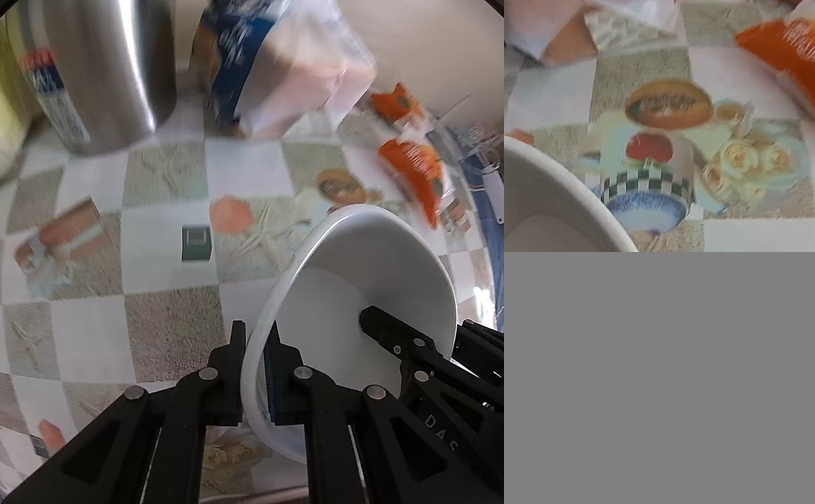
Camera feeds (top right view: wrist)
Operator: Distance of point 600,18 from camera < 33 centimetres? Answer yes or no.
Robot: yes
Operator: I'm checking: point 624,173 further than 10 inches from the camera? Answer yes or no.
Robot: no
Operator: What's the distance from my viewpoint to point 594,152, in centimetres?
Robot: Roughly 16.9 centimetres from the viewpoint.
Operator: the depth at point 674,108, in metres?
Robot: I'd estimate 0.179 metres.
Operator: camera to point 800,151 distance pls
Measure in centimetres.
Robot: Looks like 16.0 centimetres.
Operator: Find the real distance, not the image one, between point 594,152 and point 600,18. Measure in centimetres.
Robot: About 8.5 centimetres.
